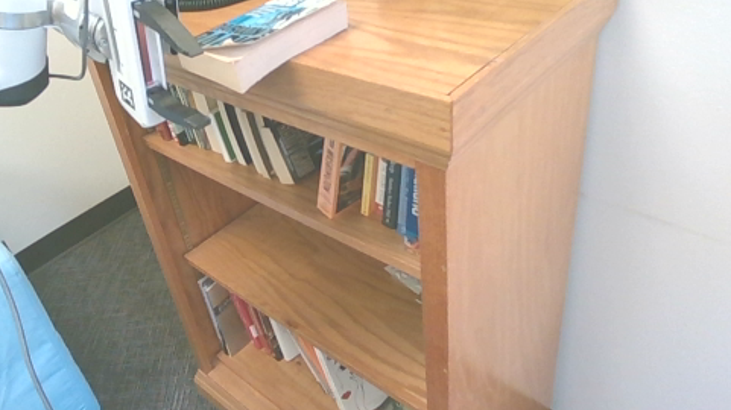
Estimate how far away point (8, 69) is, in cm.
69.5
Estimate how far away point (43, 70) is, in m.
0.736
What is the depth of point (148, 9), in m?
0.612
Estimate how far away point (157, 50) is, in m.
0.670
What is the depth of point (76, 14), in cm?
67.0
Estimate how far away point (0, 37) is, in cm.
67.4
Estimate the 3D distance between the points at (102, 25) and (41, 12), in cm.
8.3
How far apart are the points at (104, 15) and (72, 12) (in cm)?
4.2
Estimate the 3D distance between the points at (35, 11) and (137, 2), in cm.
15.2
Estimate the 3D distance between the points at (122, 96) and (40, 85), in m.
0.103
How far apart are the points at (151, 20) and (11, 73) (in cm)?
21.4
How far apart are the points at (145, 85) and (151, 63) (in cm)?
2.7
